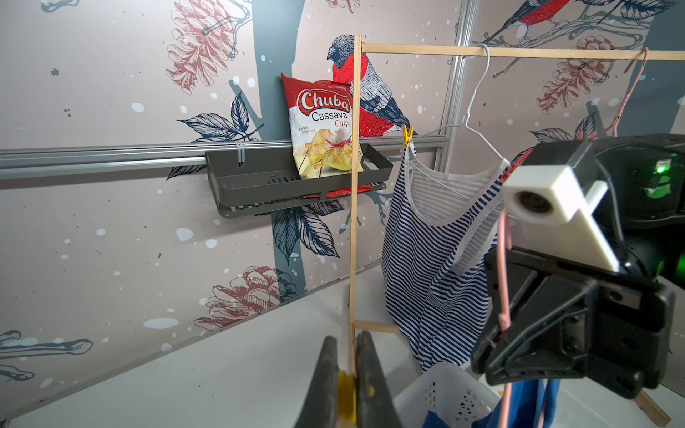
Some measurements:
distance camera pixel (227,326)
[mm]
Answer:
643
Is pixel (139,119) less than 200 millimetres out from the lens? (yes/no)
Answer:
No.
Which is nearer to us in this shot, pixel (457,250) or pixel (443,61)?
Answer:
pixel (457,250)
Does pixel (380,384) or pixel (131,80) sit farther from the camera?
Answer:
pixel (131,80)
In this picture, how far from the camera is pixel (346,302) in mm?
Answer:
702
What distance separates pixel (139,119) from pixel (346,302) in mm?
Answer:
618
